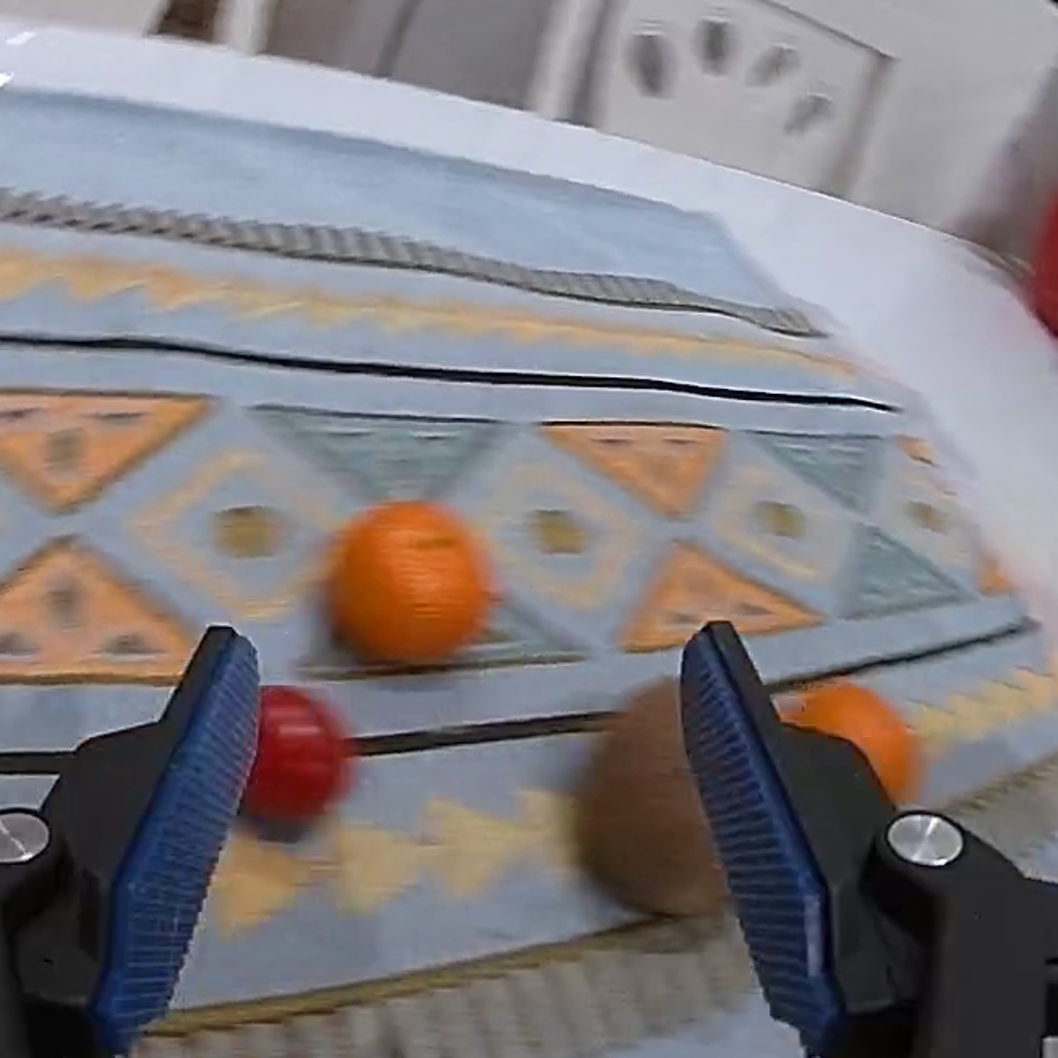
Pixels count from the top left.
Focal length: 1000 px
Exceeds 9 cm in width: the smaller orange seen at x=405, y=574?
no
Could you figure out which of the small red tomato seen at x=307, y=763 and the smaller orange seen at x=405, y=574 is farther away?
smaller orange
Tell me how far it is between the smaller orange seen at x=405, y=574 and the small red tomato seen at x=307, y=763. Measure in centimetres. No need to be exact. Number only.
6
